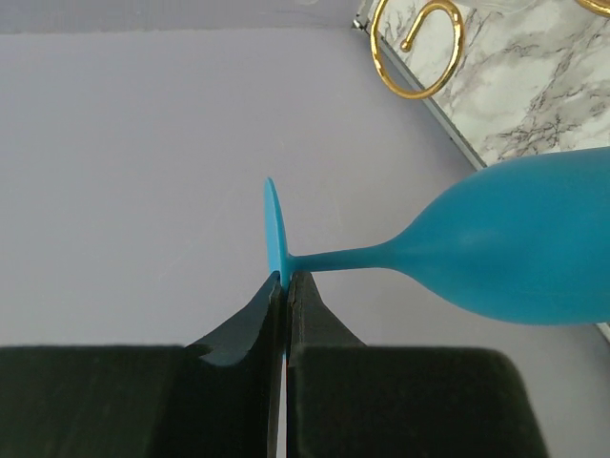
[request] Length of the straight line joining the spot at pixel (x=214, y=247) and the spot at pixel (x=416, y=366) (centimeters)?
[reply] Around 37.2 centimeters.
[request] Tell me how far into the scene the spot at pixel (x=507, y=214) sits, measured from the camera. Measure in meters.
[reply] Around 0.144 meters.
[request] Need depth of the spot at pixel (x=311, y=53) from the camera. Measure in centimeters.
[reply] Around 62.2 centimeters.
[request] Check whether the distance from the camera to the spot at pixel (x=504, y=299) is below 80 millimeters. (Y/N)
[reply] N.
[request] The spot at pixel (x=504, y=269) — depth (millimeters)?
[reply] Around 142 millimeters.
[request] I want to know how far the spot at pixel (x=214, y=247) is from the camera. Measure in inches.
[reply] Around 15.3 inches.
